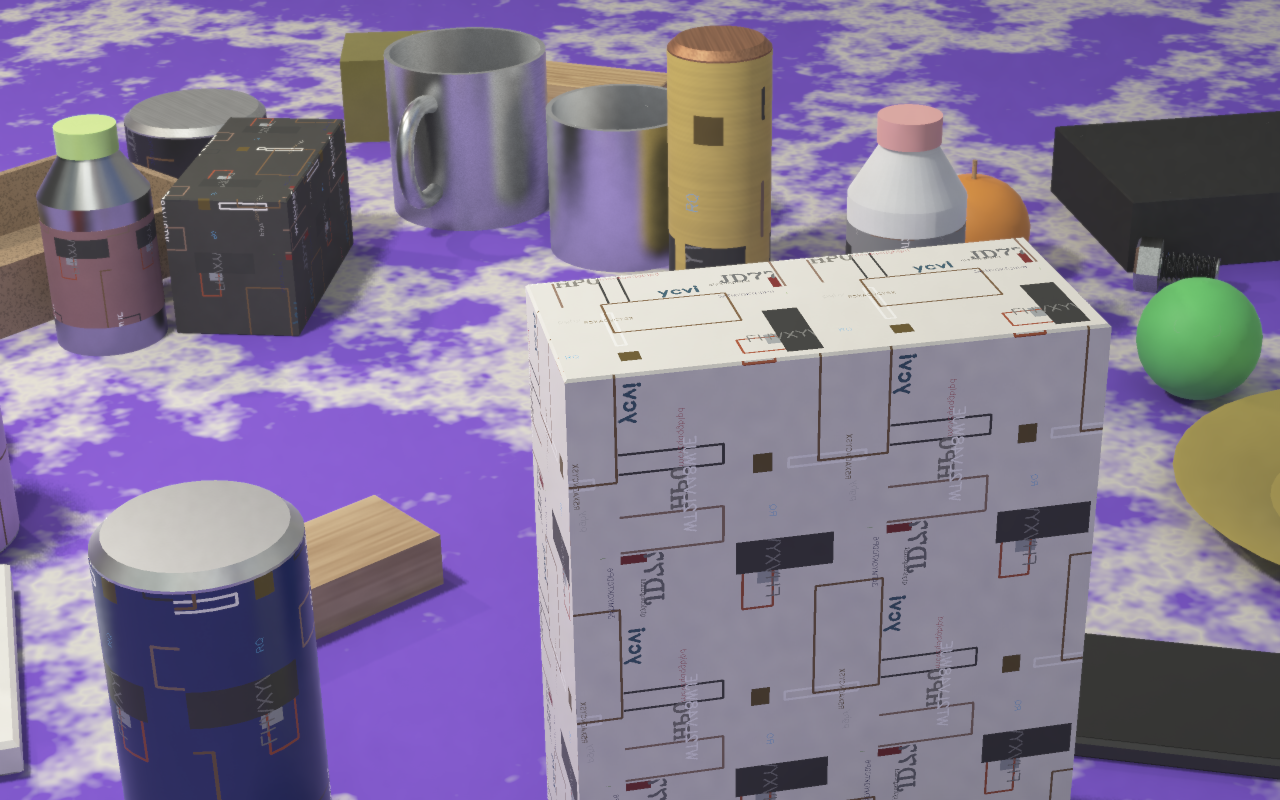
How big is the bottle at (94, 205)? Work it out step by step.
Actual span ~ 11.8 cm
Opposite edges: (82, 115), (115, 354)
Span in the image = sqrt((115 - 82)**2 + (354 - 115)**2) = 241 px
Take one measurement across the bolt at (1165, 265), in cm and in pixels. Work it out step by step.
Actual span ~ 4.3 cm
Opposite edges: (1134, 262), (1218, 272)
Span in the image = sqrt((1218 - 1134)**2 + (272 - 262)**2) = 85 px
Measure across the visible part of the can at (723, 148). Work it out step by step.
Actual span ~ 5.2 cm
Opposite edges: (668, 148), (771, 148)
Span in the image = 771 - 668 = 103 px
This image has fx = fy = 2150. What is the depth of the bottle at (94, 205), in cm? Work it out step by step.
Depth = focal length * actual span / span in the image = 2150 * 11.8 / 241 = 105.3 cm
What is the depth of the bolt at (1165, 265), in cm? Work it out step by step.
Depth = focal length * actual span / span in the image = 2150 * 4.3 / 85 = 108.8 cm
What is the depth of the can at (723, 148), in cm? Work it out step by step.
Depth = focal length * actual span / span in the image = 2150 * 5.2 / 103 = 108.5 cm
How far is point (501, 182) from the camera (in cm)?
120.1
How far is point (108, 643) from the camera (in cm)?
65.6
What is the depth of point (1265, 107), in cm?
137.9
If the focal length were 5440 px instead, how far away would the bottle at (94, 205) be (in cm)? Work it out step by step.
Depth = focal length * actual span / span in the image = 5440 * 11.8 / 241 = 266.4 cm
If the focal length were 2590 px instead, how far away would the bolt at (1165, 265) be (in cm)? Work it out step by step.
Depth = focal length * actual span / span in the image = 2590 * 4.3 / 85 = 131.0 cm
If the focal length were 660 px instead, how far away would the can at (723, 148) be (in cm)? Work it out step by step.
Depth = focal length * actual span / span in the image = 660 * 5.2 / 103 = 33.3 cm
